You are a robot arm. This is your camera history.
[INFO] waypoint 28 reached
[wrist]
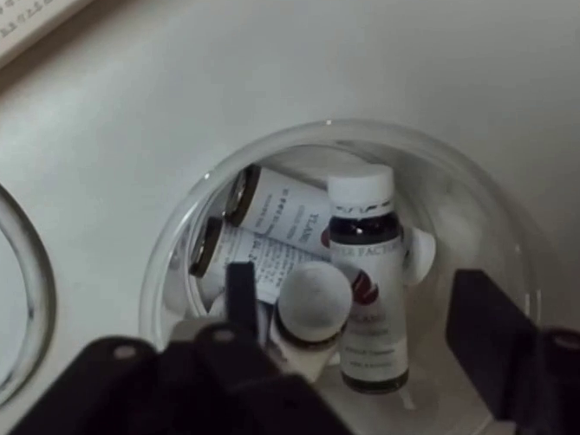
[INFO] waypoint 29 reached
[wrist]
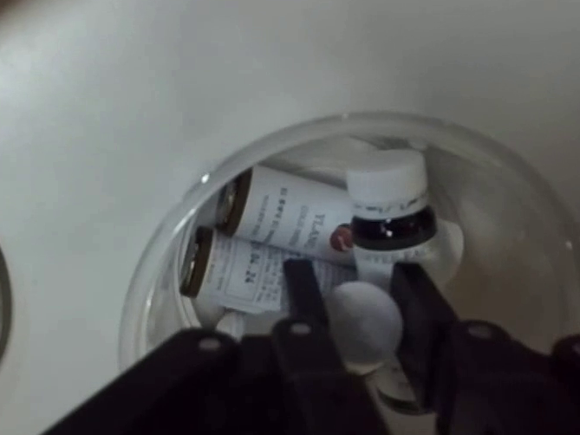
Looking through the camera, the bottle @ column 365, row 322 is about 0.164 m away.
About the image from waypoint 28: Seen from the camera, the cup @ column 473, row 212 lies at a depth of 0.263 m.
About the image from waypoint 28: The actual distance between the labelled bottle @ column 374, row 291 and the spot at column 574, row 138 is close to 0.111 m.
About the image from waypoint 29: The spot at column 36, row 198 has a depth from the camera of 0.208 m.
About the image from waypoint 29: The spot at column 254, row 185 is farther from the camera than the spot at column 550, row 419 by 0.097 m.
